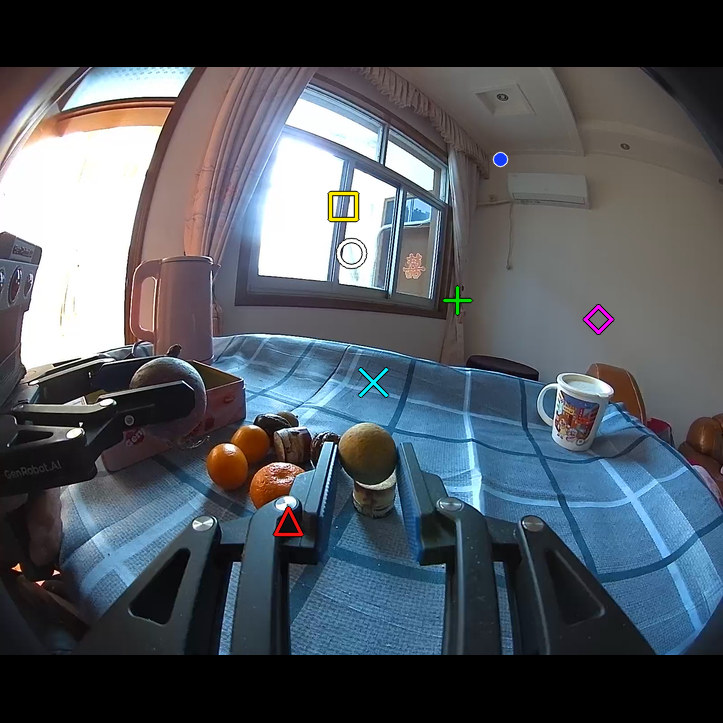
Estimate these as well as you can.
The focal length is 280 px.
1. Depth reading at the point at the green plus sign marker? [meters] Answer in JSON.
{"value_m": 2.3}
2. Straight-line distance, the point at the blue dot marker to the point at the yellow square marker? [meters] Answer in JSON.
{"value_m": 2.0}
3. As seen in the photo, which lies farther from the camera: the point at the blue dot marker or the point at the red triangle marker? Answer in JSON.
{"value": "point at the blue dot marker"}
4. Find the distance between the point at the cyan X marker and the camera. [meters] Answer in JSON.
{"value_m": 0.5}
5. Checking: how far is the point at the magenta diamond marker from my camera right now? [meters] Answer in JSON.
{"value_m": 1.6}
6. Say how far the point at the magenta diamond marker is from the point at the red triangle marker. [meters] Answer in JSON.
{"value_m": 2.5}
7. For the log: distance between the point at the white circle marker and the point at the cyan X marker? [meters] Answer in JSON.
{"value_m": 1.5}
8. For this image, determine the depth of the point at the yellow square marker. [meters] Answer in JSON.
{"value_m": 1.5}
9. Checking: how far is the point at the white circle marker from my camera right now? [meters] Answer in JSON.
{"value_m": 1.7}
